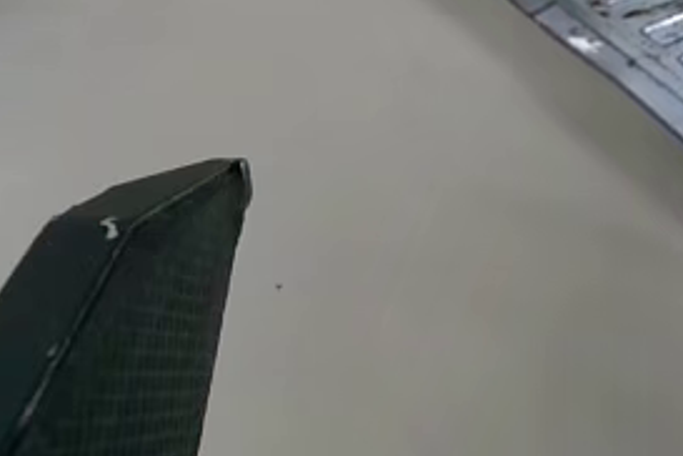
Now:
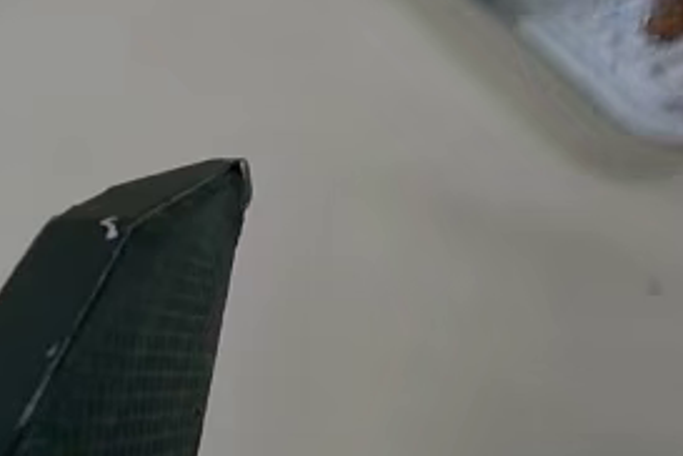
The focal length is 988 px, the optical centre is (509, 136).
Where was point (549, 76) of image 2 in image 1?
[660, 136]
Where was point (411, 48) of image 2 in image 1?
[512, 109]
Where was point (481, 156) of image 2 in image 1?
[597, 232]
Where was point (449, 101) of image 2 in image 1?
[557, 169]
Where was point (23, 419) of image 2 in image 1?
on the gripper
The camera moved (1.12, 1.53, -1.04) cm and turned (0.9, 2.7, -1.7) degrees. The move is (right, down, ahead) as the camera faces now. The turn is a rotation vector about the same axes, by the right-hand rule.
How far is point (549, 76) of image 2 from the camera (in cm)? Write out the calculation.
In image 1: (660, 136)
Lens distortion: small
With the camera's turn undone = (660, 136) rotated by (-0.9, -2.7, 1.7) degrees = (612, 155)
Disparity in y = 155 - 76 = 79 px
Pixels from centre = 155 - 136 = 19 px
Depth = (focal length × move down - pixels from centre × move ahead) / disparity = (988 × 1.53 - 19 × (-1.04)) / 79 = (1511.64 - (-19.76)) / 79 = 1531.4 / 79 = 19.4 cm
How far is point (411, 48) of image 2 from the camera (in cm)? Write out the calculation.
In image 1: (512, 109)
Lens distortion: small
With the camera's turn undone = (512, 109) rotated by (-0.9, -2.7, 1.7) degrees = (466, 124)
Disparity in y = 124 - 48 = 76 px
Pixels from centre = 124 - 136 = -12 px
Depth = (focal length × move down - pixels from centre × move ahead) / disparity = (988 × 1.53 - (-12) × (-1.04)) / 76 = (1511.64 - 12.48) / 76 = 1499.16 / 76 = 19.7 cm
